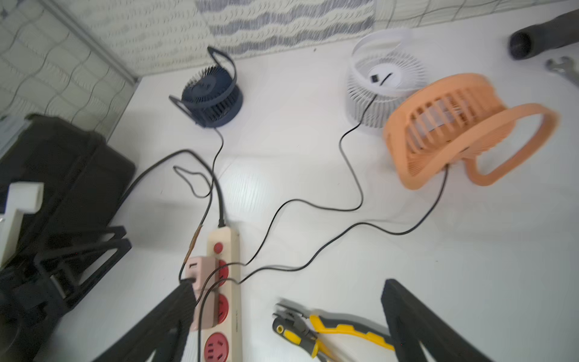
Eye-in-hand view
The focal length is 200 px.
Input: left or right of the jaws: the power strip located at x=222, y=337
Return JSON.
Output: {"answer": "left"}
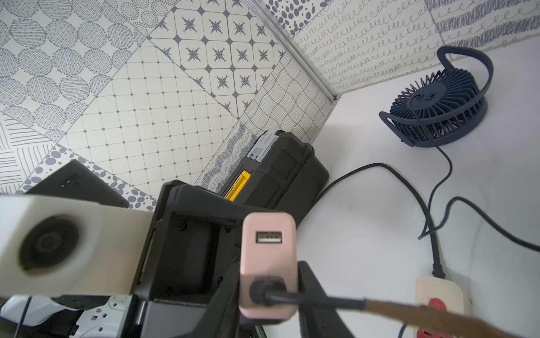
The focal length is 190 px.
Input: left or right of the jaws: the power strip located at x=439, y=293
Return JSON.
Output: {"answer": "right"}
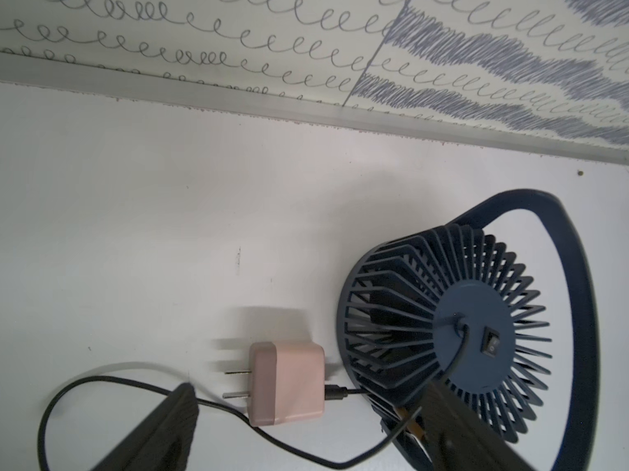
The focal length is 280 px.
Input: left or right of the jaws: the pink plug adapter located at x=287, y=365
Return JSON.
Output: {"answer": "left"}
